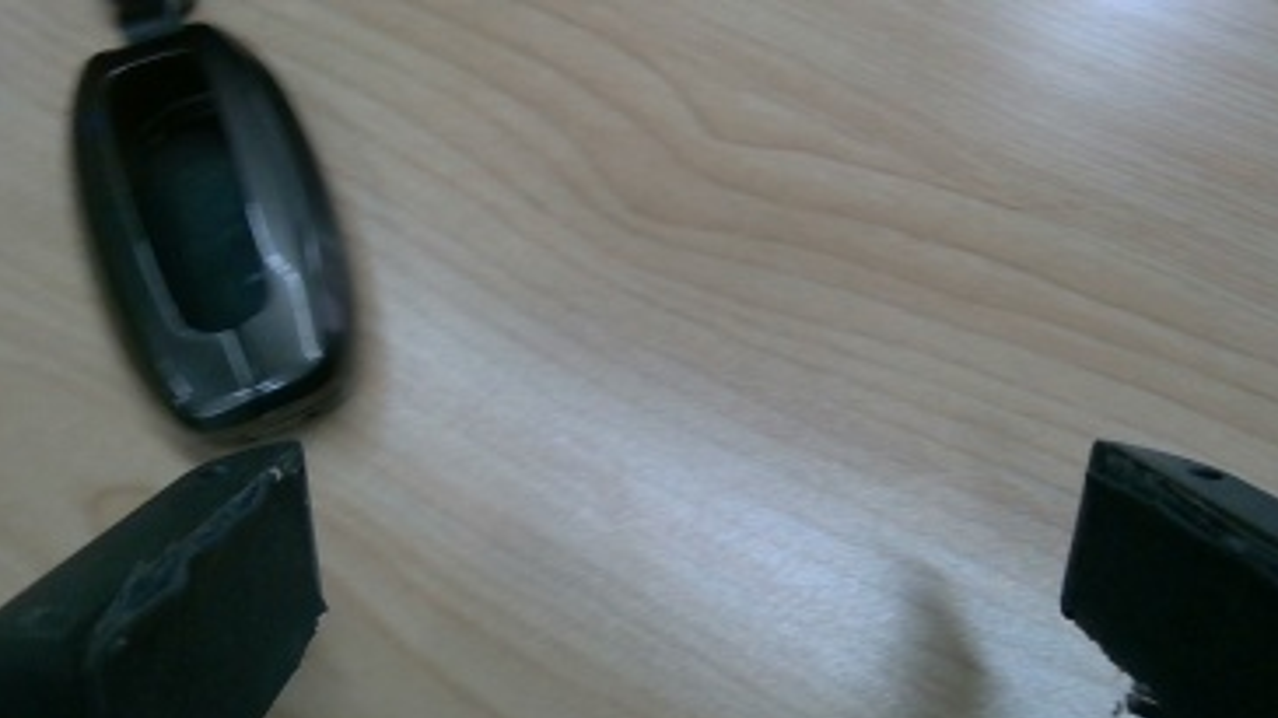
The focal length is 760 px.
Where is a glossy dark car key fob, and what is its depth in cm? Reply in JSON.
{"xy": [211, 236], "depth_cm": 12.5}
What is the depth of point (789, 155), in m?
0.152
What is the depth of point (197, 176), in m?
0.130
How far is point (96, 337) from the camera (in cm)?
13.5
